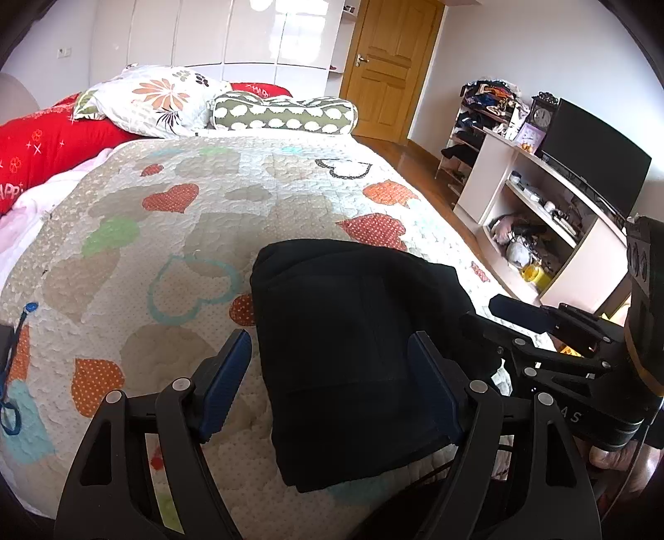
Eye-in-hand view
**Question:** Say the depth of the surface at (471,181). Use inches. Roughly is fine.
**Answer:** 57

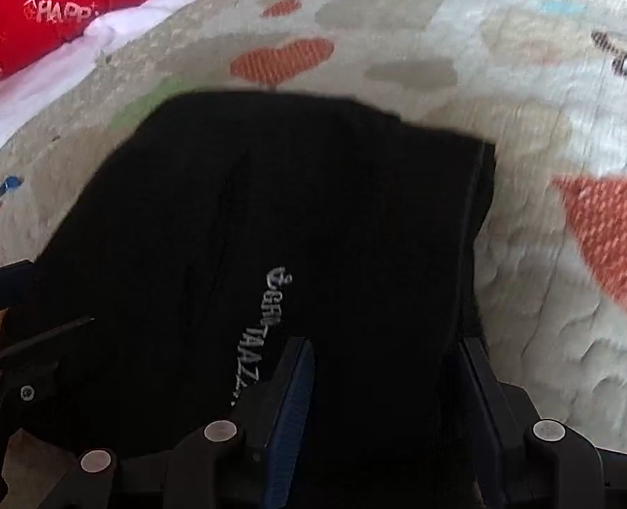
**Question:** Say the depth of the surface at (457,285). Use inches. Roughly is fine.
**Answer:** 5

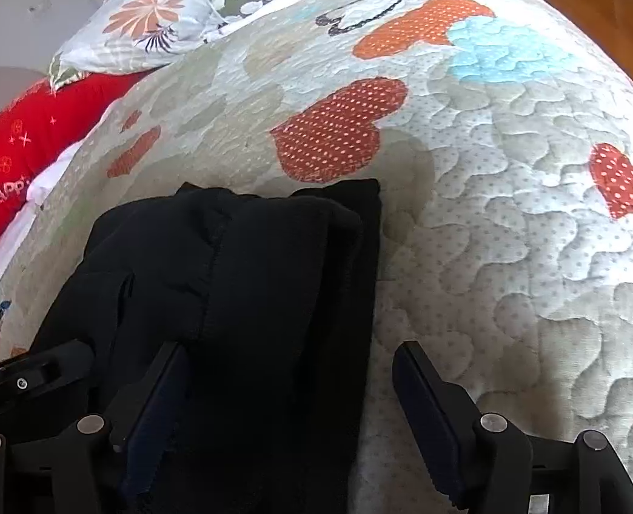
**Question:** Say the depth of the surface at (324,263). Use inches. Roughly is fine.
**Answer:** 5

